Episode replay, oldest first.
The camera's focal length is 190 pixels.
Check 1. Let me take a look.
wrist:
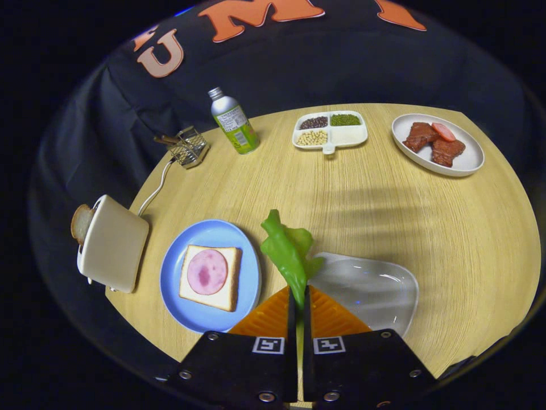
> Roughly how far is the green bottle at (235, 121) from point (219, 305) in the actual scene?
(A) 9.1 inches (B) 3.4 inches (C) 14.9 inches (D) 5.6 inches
C
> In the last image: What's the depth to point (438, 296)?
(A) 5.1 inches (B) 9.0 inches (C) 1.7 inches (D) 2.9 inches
A
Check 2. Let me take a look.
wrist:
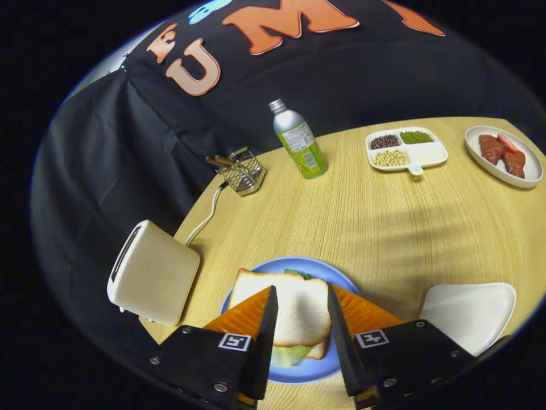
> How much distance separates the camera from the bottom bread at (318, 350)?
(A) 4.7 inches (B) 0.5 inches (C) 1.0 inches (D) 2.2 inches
A
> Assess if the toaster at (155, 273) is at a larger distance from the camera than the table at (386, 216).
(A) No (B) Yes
B
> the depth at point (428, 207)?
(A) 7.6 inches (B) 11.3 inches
A
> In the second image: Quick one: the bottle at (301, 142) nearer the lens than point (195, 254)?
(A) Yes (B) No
A
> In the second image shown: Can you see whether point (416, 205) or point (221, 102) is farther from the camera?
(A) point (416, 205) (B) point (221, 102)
B
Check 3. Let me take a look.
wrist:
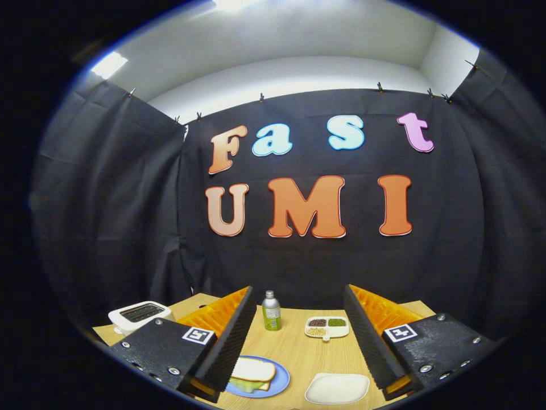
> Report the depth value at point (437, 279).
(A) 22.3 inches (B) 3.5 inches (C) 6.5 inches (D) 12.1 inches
A
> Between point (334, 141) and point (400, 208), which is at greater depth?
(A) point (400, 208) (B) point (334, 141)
B
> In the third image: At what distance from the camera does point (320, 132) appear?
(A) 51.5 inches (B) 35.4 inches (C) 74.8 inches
B
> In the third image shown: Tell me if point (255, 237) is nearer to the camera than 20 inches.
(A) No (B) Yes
A
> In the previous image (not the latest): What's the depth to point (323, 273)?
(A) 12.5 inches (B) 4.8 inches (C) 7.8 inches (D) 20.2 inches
C
